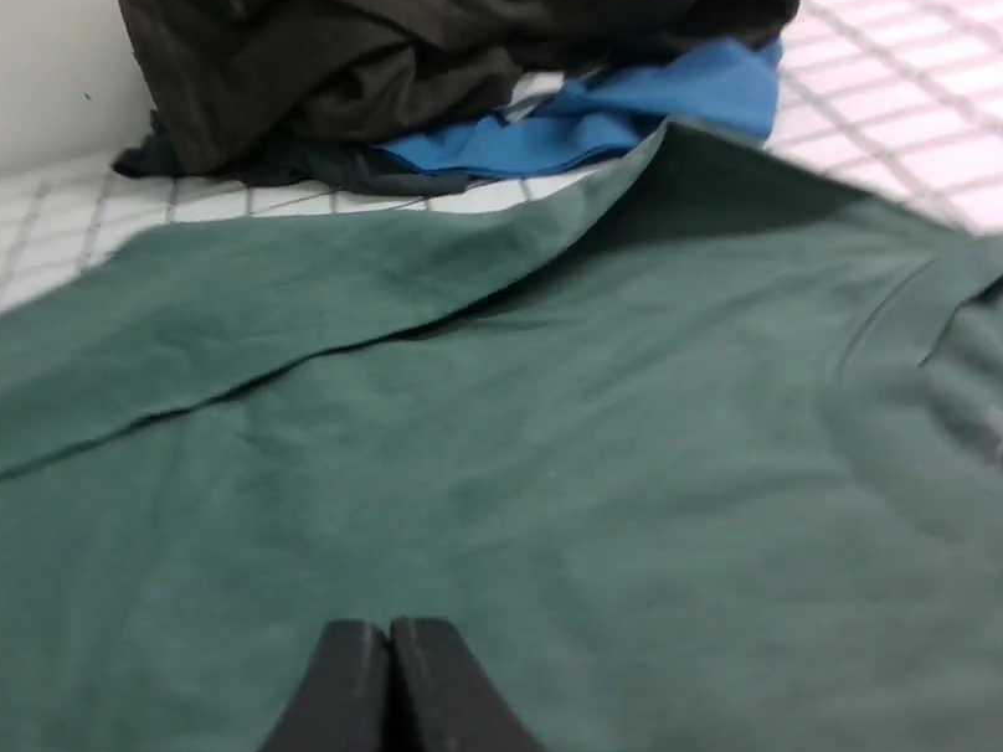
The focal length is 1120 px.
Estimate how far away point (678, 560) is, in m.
0.33
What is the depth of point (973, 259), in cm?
40.5
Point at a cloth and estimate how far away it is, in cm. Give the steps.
Location: (711, 87)
Opposite edges: (380, 145), (777, 85)
Size in pixels = √((777 − 380)² + (145 − 85)²) = 402 px
Real size ≈ 19.6 cm
Distance = focal length × real size ÷ size in pixels = 1120 × 19.6 ÷ 402 = 54.6 cm
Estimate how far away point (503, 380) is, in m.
0.42
